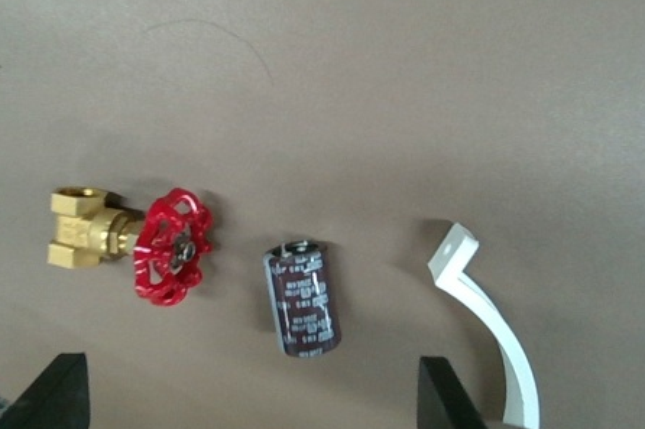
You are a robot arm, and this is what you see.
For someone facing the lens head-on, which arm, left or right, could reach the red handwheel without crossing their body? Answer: right
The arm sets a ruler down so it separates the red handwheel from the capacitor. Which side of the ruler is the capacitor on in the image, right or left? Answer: right
